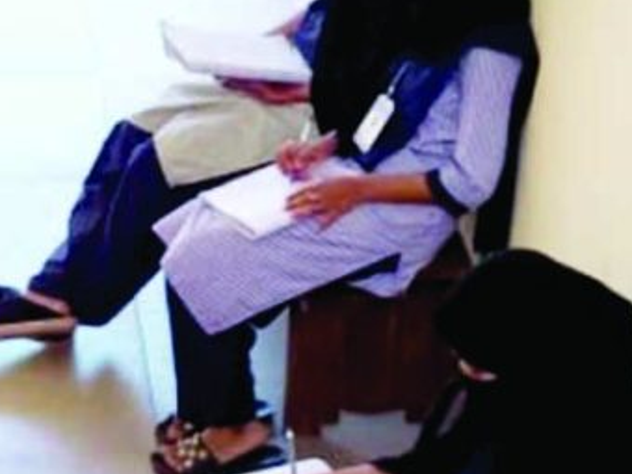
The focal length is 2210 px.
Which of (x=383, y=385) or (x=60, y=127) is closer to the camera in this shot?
(x=383, y=385)

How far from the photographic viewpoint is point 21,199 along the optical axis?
4868 mm

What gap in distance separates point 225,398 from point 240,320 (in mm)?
183

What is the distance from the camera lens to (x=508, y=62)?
3.84 m

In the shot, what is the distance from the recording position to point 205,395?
13.2 feet

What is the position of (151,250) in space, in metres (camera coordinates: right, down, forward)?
(-0.32, 0.02, 4.24)

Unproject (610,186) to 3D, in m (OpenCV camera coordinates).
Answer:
(0.45, -0.08, 3.47)

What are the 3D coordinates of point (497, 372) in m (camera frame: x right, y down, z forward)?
(0.26, 0.20, 3.23)

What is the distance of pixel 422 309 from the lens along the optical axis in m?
4.00

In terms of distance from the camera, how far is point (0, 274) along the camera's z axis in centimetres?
456

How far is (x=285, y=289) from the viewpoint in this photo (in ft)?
12.8

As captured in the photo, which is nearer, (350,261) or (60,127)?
(350,261)

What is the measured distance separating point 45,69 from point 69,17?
1.21ft

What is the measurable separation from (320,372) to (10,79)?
66.2 inches

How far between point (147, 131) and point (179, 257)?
0.44 meters

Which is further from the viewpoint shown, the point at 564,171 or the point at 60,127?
the point at 60,127

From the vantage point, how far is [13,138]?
16.8 ft

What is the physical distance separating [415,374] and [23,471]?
74 cm

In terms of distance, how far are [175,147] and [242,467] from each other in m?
0.62

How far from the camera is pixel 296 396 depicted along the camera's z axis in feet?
13.4

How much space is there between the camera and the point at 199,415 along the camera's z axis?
4.03 meters
